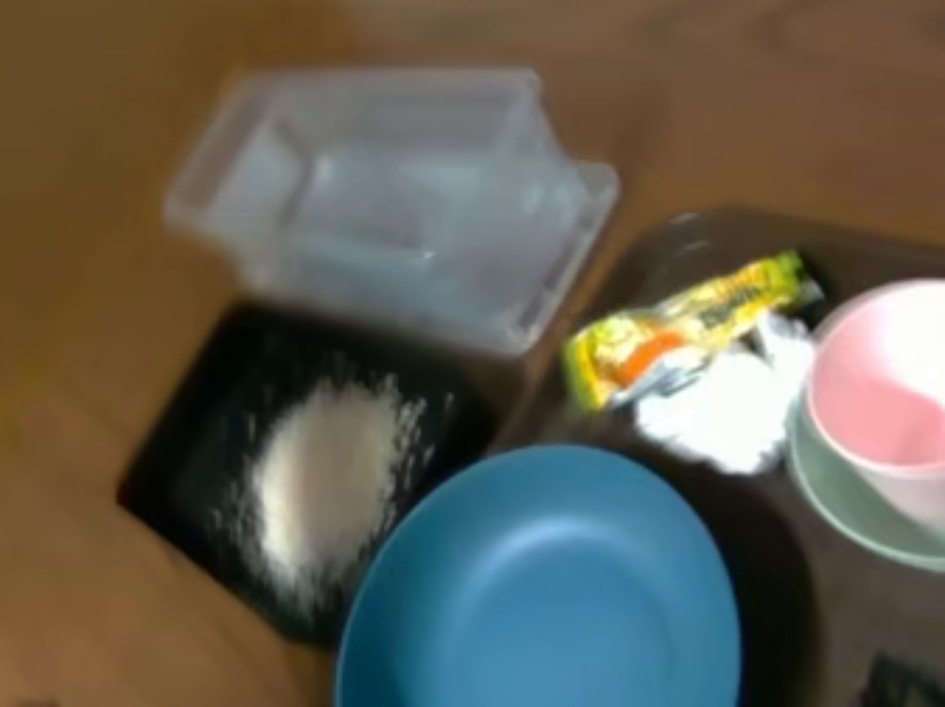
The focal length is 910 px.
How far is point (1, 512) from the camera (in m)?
0.848
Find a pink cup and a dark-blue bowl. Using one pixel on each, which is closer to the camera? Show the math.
Pink cup: at (937, 374), depth ≈ 32.3 cm
Dark-blue bowl: at (539, 666), depth ≈ 44.6 cm
Compare the depths: 32.3 < 44.6
Answer: pink cup
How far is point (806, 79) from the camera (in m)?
0.527
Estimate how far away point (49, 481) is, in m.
0.821
